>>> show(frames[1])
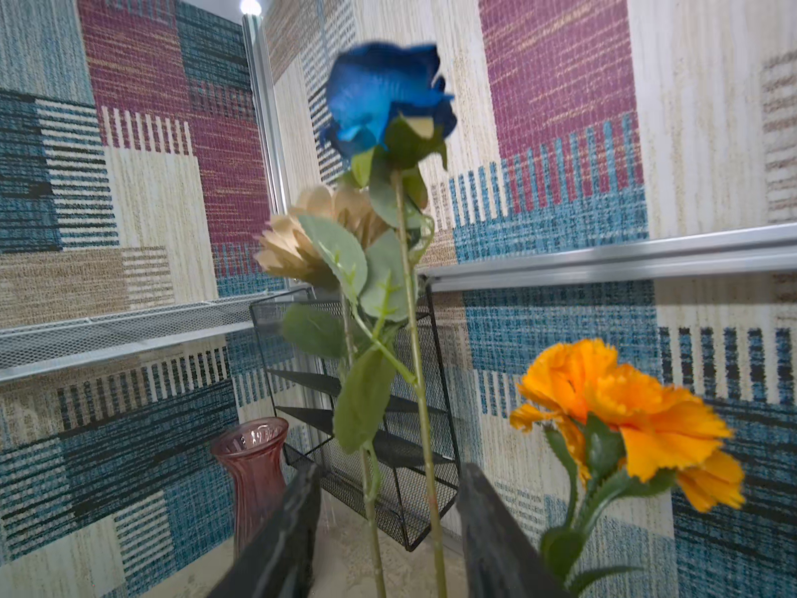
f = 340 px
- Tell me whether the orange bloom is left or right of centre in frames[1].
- right
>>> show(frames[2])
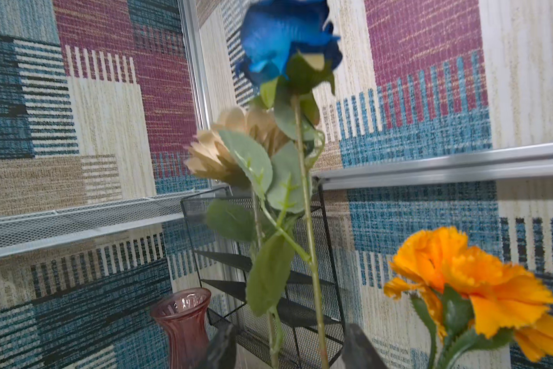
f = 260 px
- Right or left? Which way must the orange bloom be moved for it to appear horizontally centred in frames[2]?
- left
